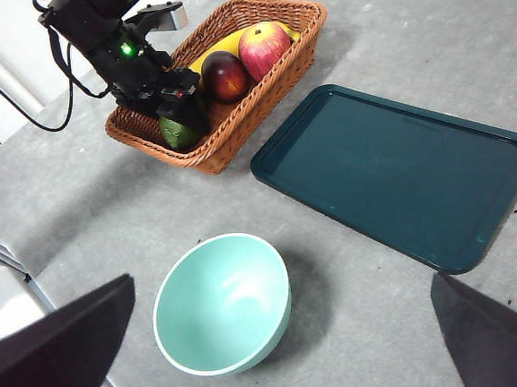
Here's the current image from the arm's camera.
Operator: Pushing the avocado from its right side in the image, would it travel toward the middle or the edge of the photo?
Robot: the edge
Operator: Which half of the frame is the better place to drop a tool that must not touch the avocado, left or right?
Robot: right
